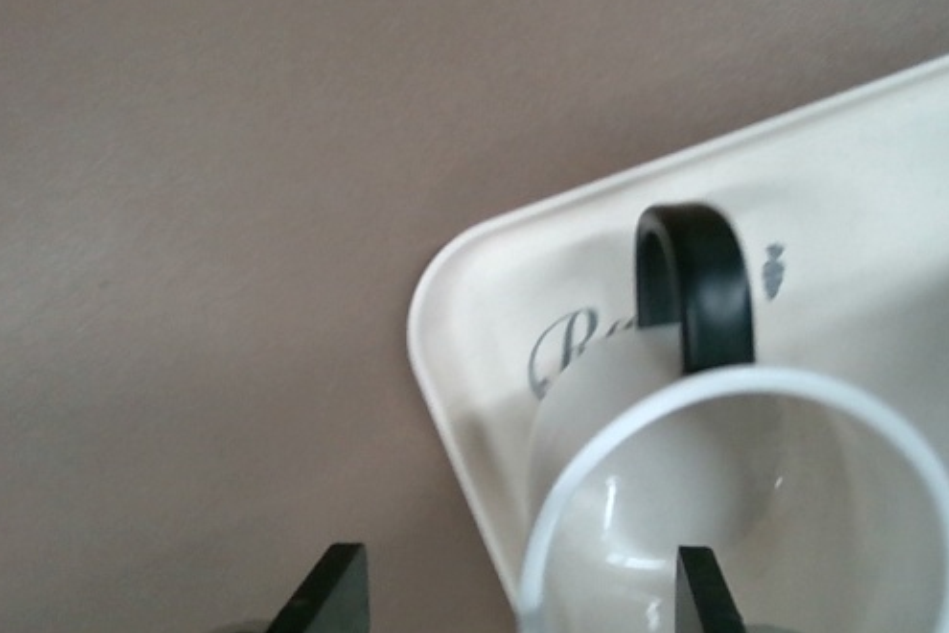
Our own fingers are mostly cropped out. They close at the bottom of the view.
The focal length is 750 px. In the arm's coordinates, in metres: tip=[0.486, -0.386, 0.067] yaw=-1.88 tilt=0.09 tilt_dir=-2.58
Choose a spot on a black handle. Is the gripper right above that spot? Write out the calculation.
Black handle: pixel (694, 284)
Where the gripper would land: (519, 603)
Error right in the picture: about 0.039 m
Error up in the picture: about 0.070 m
Picture right, in the arm's axes = (cos(yaw), sin(yaw)) = (cos(-1.88), sin(-1.88)) = (-0.304, -0.953)
Picture up, in the arm's axes = (-sin(yaw), cos(yaw)) = (0.953, -0.304)
Move = error right * picture right + error up * picture up = 0.039 * (-0.304, -0.953) + 0.070 * (0.953, -0.304) = (0.055, -0.058) m
New position = tip + move = (0.486, -0.386) + (0.055, -0.058) = (0.541, -0.444) m
Distance to move = sqrt(0.055^2 + (-0.058)^2) = 0.080 m
Lined up (within 0.02 m)? 0.080 >= 0.02, so no
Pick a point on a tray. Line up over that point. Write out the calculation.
Tray: pixel (873, 200)
Where the gripper would land: (519, 603)
Error right in the picture: about 0.112 m
Error up in the picture: about 0.087 m
Picture right, in the arm's axes = (cos(yaw), sin(yaw)) = (cos(-1.88), sin(-1.88)) = (-0.304, -0.953)
Picture up, in the arm's axes = (-sin(yaw), cos(yaw)) = (0.953, -0.304)
Move = error right * picture right + error up * picture up = 0.112 * (-0.304, -0.953) + 0.087 * (0.953, -0.304) = (0.049, -0.133) m
New position = tip + move = (0.486, -0.386) + (0.049, -0.133) = (0.535, -0.519) m
Distance to move = sqrt(0.049^2 + (-0.133)^2) = 0.142 m
Lined up to begin with (within 0.02 m)? 0.142 >= 0.02, so no
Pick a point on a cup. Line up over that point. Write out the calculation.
Cup: pixel (668, 444)
Where the gripper would land: (519, 603)
Error right in the picture: about 0.047 m
Error up in the picture: about 0.013 m
Picture right, in the arm's axes = (cos(yaw), sin(yaw)) = (cos(-1.88), sin(-1.88)) = (-0.304, -0.953)
Picture up, in the arm's axes = (-sin(yaw), cos(yaw)) = (0.953, -0.304)
Move = error right * picture right + error up * picture up = 0.047 * (-0.304, -0.953) + 0.013 * (0.953, -0.304) = (-0.002, -0.049) m
New position = tip + move = (0.486, -0.386) + (-0.002, -0.049) = (0.484, -0.435) m
Distance to move = sqrt((-0.002)^2 + (-0.049)^2) = 0.049 m
Lined up to begin with (within 0.02 m)? 0.049 >= 0.02, so no
